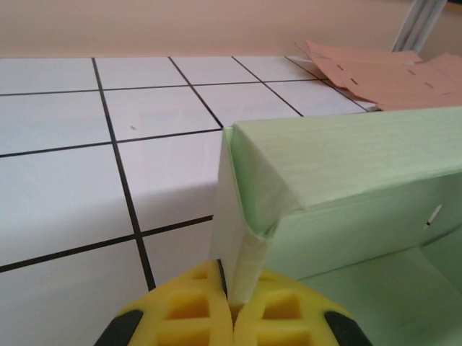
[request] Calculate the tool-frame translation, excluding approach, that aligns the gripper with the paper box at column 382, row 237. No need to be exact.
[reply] 9 cm to the right, 3 cm down
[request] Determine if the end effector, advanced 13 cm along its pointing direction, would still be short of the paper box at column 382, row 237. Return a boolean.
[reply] false
